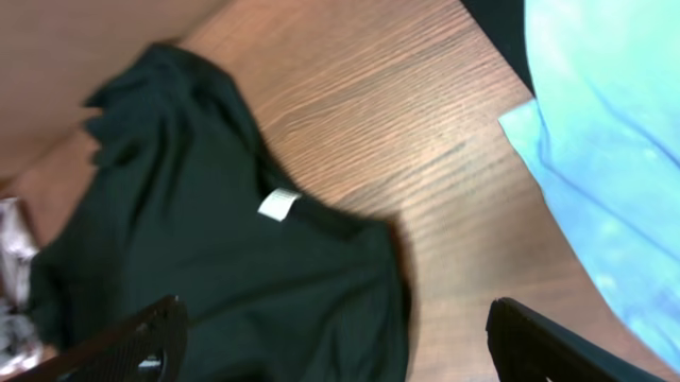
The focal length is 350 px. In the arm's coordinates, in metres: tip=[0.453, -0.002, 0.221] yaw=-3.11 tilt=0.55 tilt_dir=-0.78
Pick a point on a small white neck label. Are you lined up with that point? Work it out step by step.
Small white neck label: at (274, 207)
Spot straight below the gripper: (437, 221)
Error right in the picture ≈ -0.151 m
Error up in the picture ≈ 0.009 m
Picture right, in the arm's axes = (cos(yaw), sin(yaw)) = (cos(-3.11), sin(-3.11)) = (-1.000, -0.032)
Picture up, in the arm's axes = (-sin(yaw), cos(yaw)) = (0.032, -1.000)
Move = error right · picture right + error up · picture up = -0.151 · (-1.000, -0.032) + 0.009 · (0.032, -1.000) = (0.151, -0.004) m
Goal = tip + move = (0.453, -0.002) + (0.151, -0.004) = (0.604, -0.006) m
Length of the move = √(0.151² + (-0.004)²) = 0.151 m
Lined up (within 0.02 m)? 0.151 ≥ 0.02, so no
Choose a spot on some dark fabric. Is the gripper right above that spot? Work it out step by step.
Dark fabric: at (287, 285)
Spot straight below the gripper: (437, 221)
Error right in the picture ≈ -0.151 m
Error up in the picture ≈ -0.076 m
Picture right, in the arm's axes = (cos(yaw), sin(yaw)) = (cos(-3.11), sin(-3.11)) = (-1.000, -0.032)
Picture up, in the arm's axes = (-sin(yaw), cos(yaw)) = (0.032, -1.000)
Move = error right · picture right + error up · picture up = -0.151 · (-1.000, -0.032) + (-0.076) · (0.032, -1.000) = (0.149, 0.081) m
Goal = tip + move = (0.453, -0.002) + (0.149, 0.081) = (0.602, 0.079) m
Length of the move = √(0.149² + 0.081²) = 0.170 m
Lined up (within 0.02 m)? 0.170 ≥ 0.02, so no
